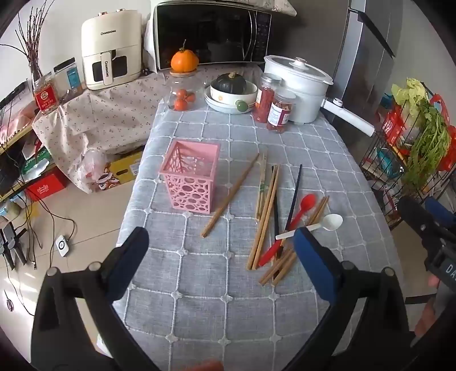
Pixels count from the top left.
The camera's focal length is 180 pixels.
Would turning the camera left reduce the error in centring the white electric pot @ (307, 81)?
No
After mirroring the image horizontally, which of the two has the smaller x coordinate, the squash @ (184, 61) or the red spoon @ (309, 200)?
The red spoon
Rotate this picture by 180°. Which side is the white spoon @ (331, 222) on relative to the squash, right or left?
Left
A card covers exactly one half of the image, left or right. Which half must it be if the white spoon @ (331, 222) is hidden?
Right
